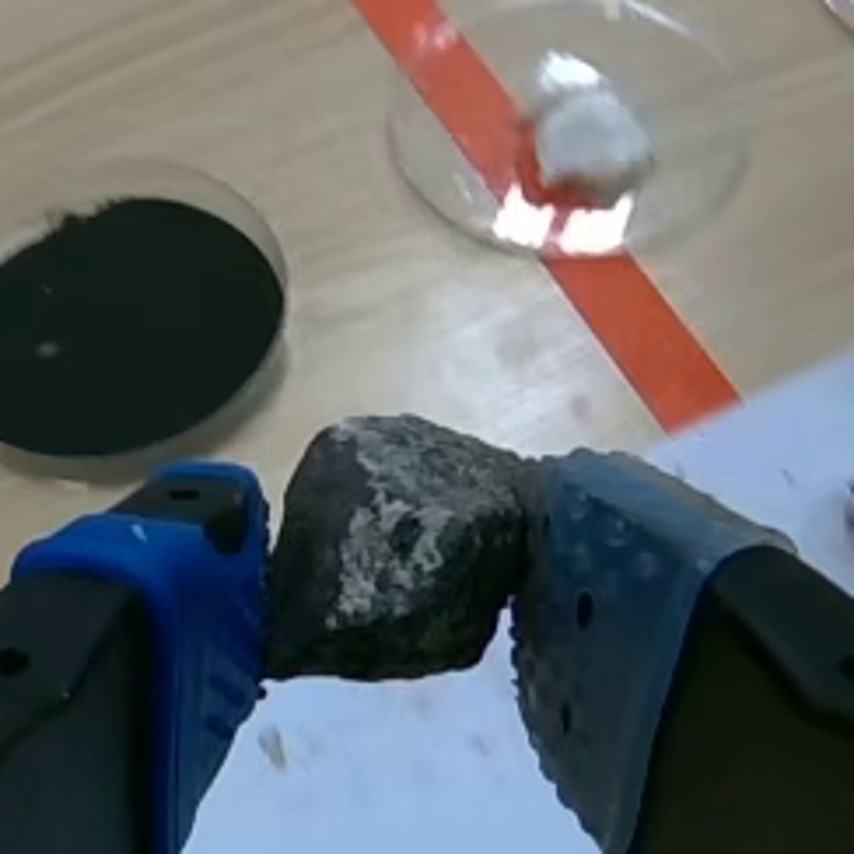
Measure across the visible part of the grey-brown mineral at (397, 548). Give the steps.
Real size ≈ 2.7 cm
Edge pixels: (387, 679), (409, 414)
Size in pixels = √((409 − 387)² + (679 − 414)²) = 266 px
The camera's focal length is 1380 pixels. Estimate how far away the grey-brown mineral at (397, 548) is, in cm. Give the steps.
Distance from the camera = focal length × real size / size in pixels = 1380 × 2.7 / 266 = 14.0 cm
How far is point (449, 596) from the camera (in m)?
0.131
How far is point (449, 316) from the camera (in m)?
0.332
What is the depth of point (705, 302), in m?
0.328
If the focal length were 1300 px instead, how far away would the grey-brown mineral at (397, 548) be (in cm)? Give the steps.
Distance from the camera = focal length × real size / size in pixels = 1300 × 2.7 / 266 = 13.2 cm
